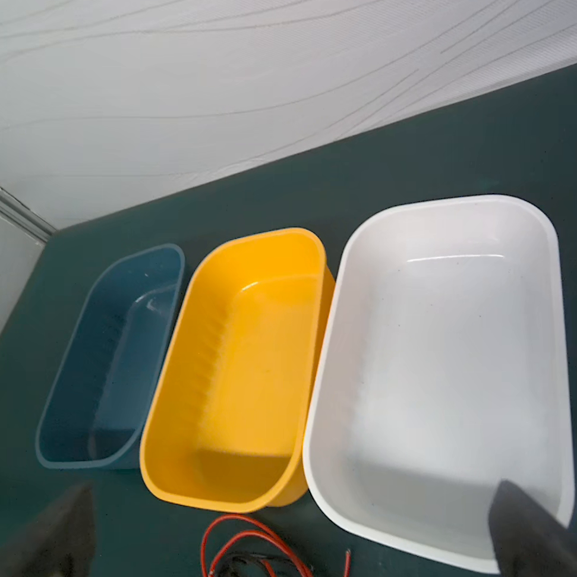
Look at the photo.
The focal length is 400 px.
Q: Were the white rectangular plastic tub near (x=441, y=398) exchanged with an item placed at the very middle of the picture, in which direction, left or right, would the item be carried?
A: right
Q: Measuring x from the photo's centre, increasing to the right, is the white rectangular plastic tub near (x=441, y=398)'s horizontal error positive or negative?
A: positive
